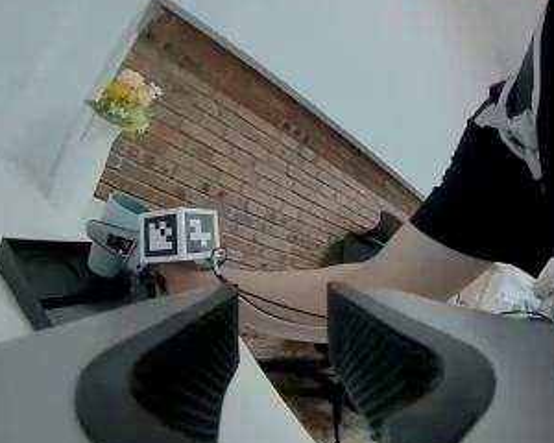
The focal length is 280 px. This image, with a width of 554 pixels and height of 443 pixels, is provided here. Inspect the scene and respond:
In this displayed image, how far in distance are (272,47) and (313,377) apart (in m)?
1.701

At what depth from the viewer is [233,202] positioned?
1203 millimetres

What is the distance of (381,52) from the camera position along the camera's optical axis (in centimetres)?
115.7

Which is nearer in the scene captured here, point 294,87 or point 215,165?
point 294,87

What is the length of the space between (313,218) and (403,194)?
2.585 ft

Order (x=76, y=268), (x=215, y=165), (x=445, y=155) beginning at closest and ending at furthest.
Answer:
(x=76, y=268) → (x=215, y=165) → (x=445, y=155)

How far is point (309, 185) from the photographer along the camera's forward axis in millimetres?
1374

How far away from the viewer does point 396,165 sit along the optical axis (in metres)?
1.482

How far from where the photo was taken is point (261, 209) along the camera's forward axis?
128.5cm

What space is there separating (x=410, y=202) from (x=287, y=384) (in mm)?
1455

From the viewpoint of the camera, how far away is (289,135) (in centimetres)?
122.1

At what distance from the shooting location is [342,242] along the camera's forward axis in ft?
4.909

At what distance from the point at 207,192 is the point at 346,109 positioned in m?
0.720

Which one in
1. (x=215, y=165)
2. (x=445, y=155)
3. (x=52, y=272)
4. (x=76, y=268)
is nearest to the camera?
(x=52, y=272)

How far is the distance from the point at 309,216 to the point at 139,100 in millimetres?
1046

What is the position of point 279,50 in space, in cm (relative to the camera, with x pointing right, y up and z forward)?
(0.8, 64.0, 91.7)

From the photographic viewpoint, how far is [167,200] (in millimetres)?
1058

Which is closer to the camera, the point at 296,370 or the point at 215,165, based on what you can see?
the point at 215,165

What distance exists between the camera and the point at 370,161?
1.549m

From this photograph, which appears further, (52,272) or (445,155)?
(445,155)

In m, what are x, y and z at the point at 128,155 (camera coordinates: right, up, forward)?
(-0.545, 0.220, 0.929)

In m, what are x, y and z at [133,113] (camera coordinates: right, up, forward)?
(-0.328, 0.232, 0.557)

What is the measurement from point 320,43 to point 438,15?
105.1 centimetres
